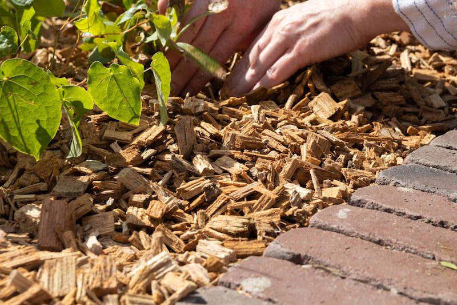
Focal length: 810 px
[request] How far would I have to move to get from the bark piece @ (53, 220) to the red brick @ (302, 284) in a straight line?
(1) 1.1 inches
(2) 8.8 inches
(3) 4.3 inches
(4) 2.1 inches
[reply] 2
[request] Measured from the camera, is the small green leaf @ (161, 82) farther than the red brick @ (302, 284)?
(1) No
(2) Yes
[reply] 2
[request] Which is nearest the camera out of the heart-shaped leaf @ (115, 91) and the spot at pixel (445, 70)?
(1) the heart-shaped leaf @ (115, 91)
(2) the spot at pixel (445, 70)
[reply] 1
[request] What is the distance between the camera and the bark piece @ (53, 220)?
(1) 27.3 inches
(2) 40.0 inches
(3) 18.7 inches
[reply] 1
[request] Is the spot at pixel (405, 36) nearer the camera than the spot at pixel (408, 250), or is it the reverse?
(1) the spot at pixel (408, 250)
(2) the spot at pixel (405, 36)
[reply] 1
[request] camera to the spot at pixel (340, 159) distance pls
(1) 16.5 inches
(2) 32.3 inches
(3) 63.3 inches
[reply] 2
